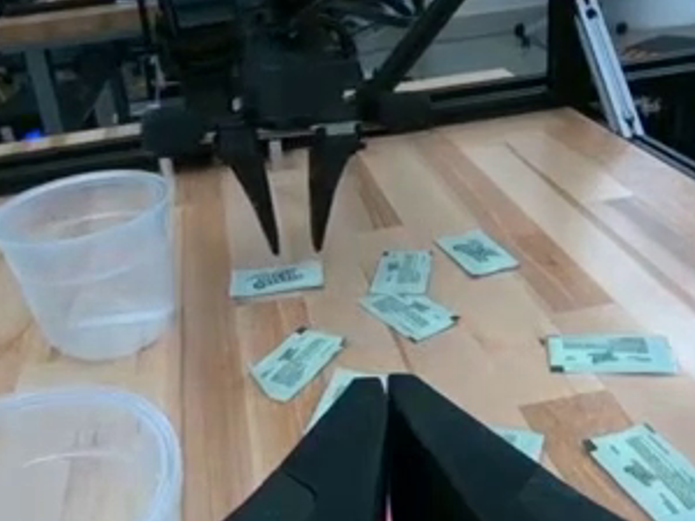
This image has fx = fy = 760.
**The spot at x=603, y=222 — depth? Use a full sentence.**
The spot at x=603, y=222 has a depth from the camera of 549 millimeters.

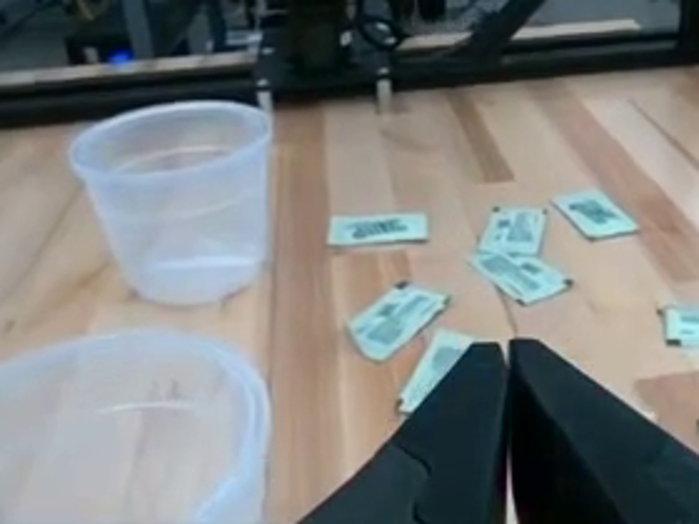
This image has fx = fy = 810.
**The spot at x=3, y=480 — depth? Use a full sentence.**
The spot at x=3, y=480 has a depth from the camera of 273 millimeters.

